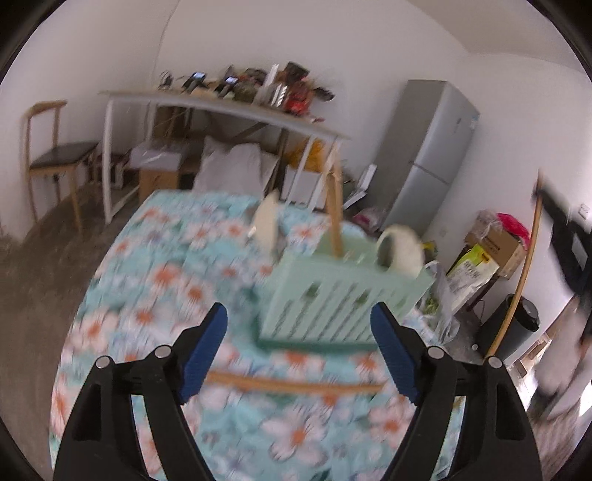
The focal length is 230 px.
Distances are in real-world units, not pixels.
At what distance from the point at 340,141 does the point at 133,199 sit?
1.306 meters

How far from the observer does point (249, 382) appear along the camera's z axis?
0.666ft

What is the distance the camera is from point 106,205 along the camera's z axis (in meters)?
0.907

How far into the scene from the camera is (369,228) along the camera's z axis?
201.5 cm

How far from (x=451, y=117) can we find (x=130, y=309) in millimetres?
2329

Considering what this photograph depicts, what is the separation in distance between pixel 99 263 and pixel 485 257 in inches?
88.93

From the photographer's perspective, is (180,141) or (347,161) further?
(347,161)

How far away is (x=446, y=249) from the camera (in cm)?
191.7

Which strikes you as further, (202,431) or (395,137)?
(395,137)

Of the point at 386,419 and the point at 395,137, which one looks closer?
the point at 386,419

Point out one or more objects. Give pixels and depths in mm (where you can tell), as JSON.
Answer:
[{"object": "cluttered white table", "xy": [229, 107], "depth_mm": 762}, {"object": "floral tablecloth", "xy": [155, 296], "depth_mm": 232}, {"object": "pale spoon", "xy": [401, 252], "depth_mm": 230}, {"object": "wooden chopstick", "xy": [336, 214], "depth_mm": 232}, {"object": "loose chopstick", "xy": [289, 385], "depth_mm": 216}, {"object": "wooden chair", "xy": [55, 155]}]

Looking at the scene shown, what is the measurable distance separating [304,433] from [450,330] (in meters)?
1.300

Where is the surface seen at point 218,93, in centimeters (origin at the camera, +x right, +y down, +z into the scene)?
(-44.2, -89.8, 103.1)

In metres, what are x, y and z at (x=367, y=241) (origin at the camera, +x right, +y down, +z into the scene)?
(0.088, -0.010, 0.266)

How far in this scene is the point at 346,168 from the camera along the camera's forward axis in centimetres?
219.8

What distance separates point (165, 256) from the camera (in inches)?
11.67

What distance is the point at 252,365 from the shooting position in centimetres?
22.1

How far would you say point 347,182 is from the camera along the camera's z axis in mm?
2034
